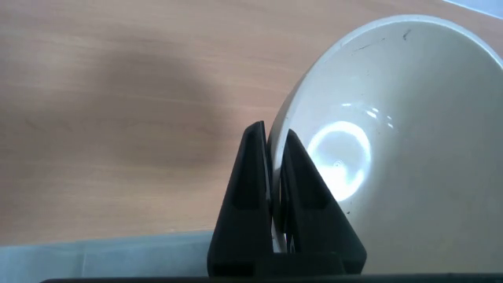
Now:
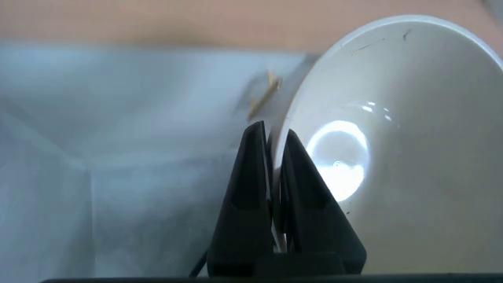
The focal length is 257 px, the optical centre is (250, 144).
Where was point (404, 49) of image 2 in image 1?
moved
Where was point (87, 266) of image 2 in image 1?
out of view
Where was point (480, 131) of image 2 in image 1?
out of view
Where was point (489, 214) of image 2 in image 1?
out of view
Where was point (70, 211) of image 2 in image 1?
out of view
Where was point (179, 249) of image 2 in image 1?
out of view
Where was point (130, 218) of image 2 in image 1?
out of view
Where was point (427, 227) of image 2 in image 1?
out of view
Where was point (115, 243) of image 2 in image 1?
out of view
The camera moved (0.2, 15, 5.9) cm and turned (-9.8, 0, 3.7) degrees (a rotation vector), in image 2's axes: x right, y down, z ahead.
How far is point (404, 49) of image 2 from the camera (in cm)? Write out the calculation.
In image 1: it moved, so can't triangulate
Depth by eye ~ 13.1 cm
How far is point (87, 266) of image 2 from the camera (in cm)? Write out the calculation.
In image 1: out of view, so can't triangulate
Depth by eye ~ 72.0 cm
